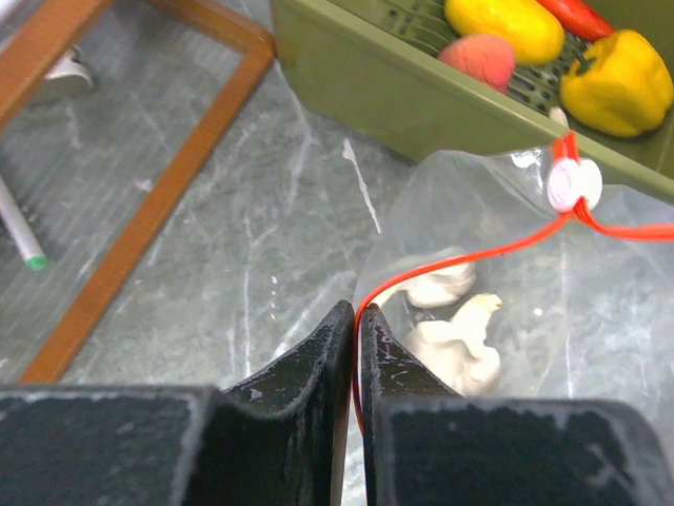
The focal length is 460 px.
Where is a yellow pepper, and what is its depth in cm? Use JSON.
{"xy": [617, 86], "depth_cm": 37.9}
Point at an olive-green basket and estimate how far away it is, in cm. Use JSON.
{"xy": [359, 46], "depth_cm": 27.9}
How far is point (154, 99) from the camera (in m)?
0.402
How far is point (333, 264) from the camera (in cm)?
39.6
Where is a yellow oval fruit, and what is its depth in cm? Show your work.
Pixel: (515, 20)
Endpoints: (457, 32), (563, 32)
Size in pixels = 563 − 457 = 106 px
Real size ≈ 9.7 cm
Distance = focal length × real size / size in pixels = 460 × 9.7 / 106 = 42.1 cm
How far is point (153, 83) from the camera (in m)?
0.405
